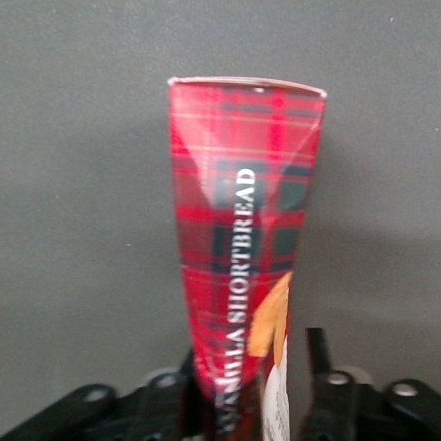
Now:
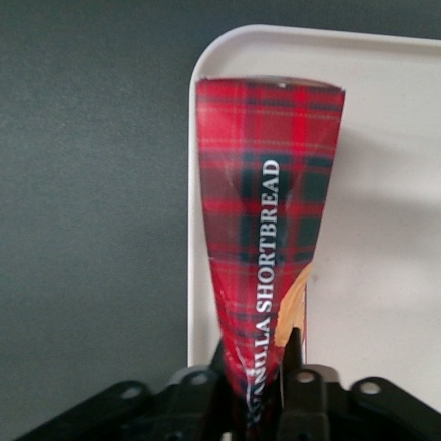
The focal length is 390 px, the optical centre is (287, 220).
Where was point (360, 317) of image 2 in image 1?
out of view
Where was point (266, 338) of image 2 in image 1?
moved
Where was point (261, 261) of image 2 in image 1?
moved
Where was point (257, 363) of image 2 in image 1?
moved
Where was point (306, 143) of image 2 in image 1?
moved
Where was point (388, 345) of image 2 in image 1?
out of view
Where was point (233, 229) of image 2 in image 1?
moved
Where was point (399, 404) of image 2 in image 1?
on the gripper
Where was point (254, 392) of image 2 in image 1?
moved
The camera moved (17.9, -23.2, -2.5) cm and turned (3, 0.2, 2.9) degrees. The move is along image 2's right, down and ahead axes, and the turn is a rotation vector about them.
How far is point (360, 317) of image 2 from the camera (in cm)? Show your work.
In image 1: out of view, so can't triangulate
Estimated depth ≈ 22.4 cm
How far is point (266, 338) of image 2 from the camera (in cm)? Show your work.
In image 1: it moved, so can't triangulate
Estimated depth ≈ 10.8 cm
